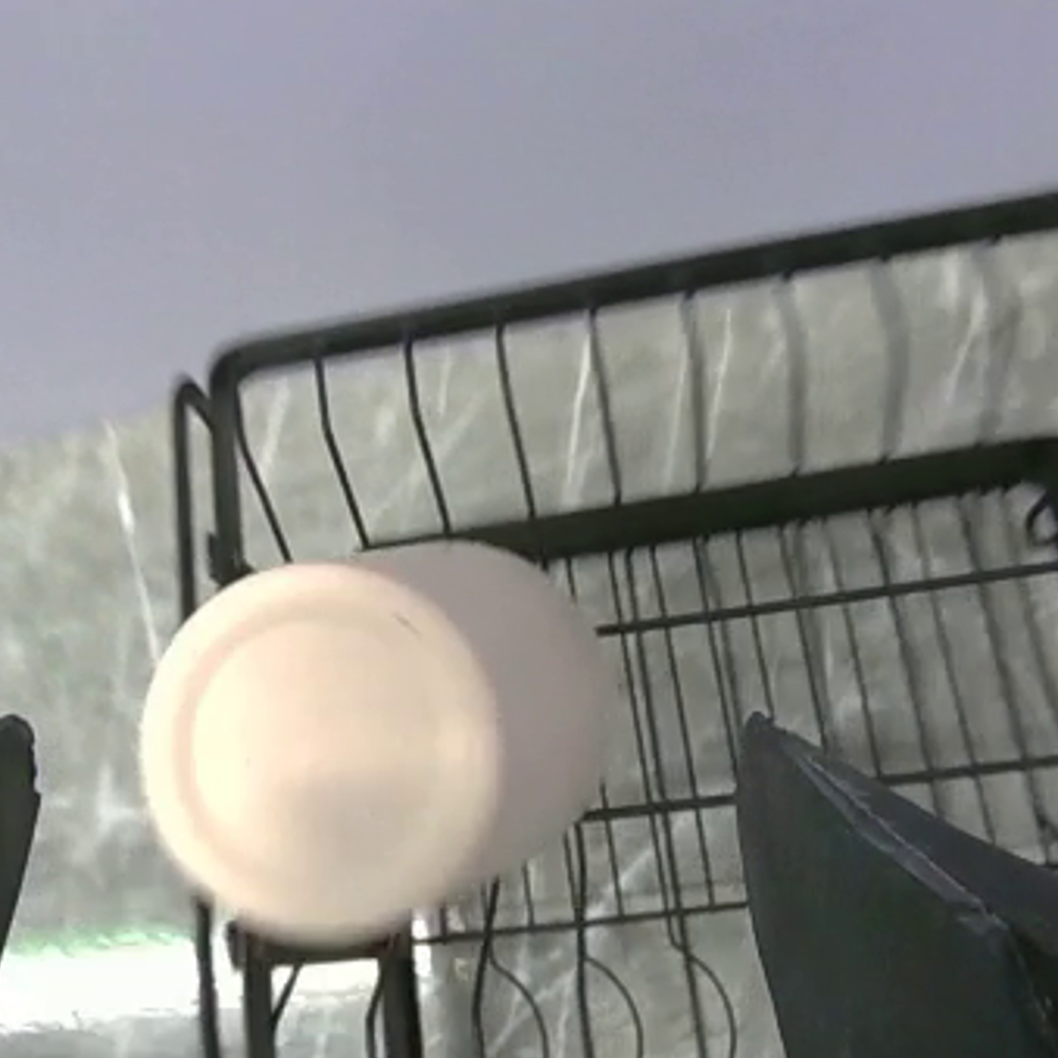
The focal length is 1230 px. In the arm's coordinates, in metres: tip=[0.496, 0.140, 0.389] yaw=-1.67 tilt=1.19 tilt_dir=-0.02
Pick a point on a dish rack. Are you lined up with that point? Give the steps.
Dish rack: pixel (1003, 497)
Where the gripper would land if it went straight down: (451, 804)
Error right in the picture ≈ 0.169 m
Error up in the picture ≈ 0.167 m
Picture right, in the arm's axes = (cos(yaw), sin(yaw)) = (cos(-1.67), sin(-1.67)) = (-0.099, -0.995)
Picture up, in the arm's axes = (-sin(yaw), cos(yaw)) = (0.995, -0.099)
Move = error right * picture right + error up * picture up = 0.169 * (-0.099, -0.995) + 0.167 * (0.995, -0.099) = (0.149, -0.185) m
Goal = tip + move = (0.496, 0.140) + (0.149, -0.185) = (0.645, -0.045) m
Distance to move = sqrt(0.149^2 + (-0.185)^2) = 0.238 m
Lined up (within 0.02 m)? 0.238 >= 0.02, so no
